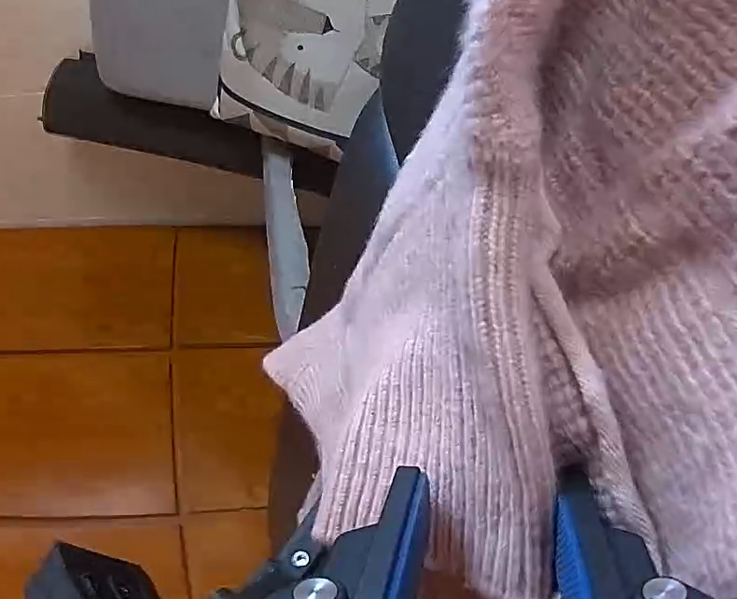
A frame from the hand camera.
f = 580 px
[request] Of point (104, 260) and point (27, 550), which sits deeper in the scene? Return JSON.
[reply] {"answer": "point (104, 260)"}
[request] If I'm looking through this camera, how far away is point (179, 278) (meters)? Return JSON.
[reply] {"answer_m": 1.34}
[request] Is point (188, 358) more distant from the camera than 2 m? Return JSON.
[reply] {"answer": false}
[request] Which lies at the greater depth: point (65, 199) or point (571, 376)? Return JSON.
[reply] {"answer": "point (65, 199)"}
